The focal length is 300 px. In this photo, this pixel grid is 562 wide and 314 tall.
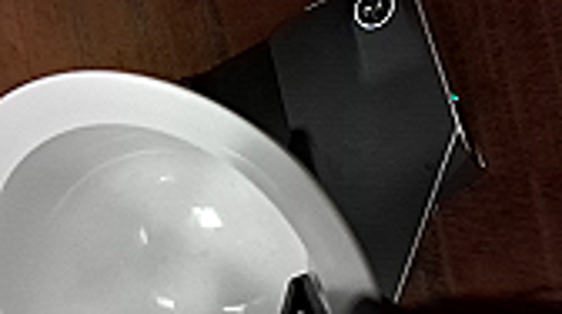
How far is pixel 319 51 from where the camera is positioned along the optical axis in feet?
1.50

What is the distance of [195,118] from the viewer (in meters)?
0.12

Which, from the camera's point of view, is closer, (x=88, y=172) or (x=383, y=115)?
(x=88, y=172)

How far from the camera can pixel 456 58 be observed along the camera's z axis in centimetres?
61.3

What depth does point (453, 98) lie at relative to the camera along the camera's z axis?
1.251ft

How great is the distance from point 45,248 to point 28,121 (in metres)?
0.07

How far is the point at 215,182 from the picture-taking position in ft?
0.52

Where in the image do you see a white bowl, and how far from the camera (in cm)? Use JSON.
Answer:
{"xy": [158, 218], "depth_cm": 16.5}

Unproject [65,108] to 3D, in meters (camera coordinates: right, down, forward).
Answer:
(-0.094, -0.021, 0.131)

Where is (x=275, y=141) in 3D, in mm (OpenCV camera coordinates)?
(-2, -6, 122)

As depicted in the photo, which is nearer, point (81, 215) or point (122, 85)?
point (122, 85)

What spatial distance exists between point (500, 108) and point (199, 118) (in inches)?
26.03

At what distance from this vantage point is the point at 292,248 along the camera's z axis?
0.498 feet

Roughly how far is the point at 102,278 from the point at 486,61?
706mm

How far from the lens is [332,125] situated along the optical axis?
44.9 centimetres

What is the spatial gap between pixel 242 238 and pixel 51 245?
0.324 ft

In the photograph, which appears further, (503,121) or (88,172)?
(503,121)

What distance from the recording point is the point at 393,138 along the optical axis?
0.41 meters
